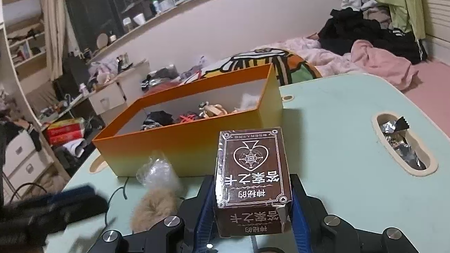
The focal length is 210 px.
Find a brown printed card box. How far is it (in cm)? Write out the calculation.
Position in the image: (253, 184)
Edges: (215, 184), (289, 180)
Apparent span = sqrt((289 - 215)^2 + (184 - 180)^2) = 74 px
Physical span ≈ 3.7 cm
Distance = focal length * physical span / apparent span = 210 * 3.7 / 74 = 10.5 cm
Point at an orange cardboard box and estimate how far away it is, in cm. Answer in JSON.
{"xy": [190, 146], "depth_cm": 19.4}
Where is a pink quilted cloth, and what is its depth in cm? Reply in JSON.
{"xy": [377, 62], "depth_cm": 62.3}
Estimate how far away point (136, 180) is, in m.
0.243
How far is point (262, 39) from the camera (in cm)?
140.5
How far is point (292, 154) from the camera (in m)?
0.216
